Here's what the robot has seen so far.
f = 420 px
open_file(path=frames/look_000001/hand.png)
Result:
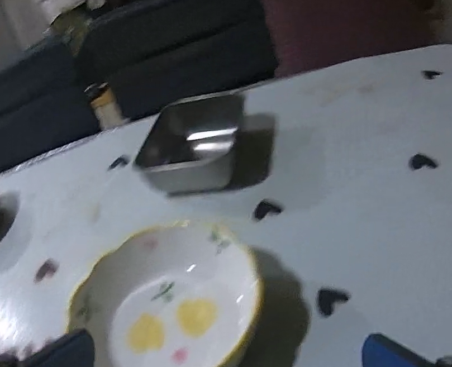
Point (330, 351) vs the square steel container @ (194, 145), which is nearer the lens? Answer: Point (330, 351)
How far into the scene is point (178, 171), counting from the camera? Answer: 409 mm
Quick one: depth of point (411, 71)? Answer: 536 mm
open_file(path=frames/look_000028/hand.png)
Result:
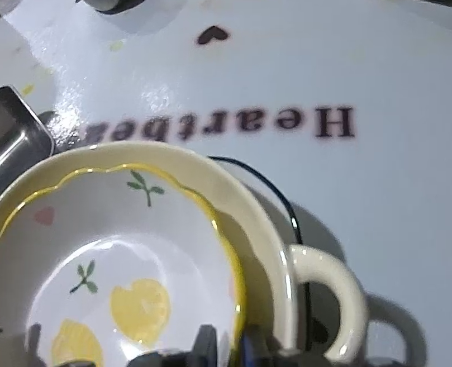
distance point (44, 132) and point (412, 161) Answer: 283 mm
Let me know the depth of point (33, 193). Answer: 212 mm
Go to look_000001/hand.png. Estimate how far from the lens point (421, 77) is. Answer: 519 mm
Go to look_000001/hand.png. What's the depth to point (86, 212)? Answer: 470 mm
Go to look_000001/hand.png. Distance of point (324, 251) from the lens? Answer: 338 mm
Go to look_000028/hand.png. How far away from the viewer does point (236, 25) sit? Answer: 352 mm
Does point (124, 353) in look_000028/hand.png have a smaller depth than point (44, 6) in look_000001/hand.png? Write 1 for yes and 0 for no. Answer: 1
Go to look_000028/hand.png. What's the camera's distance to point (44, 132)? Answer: 327 mm
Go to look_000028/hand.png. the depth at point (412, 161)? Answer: 243 mm
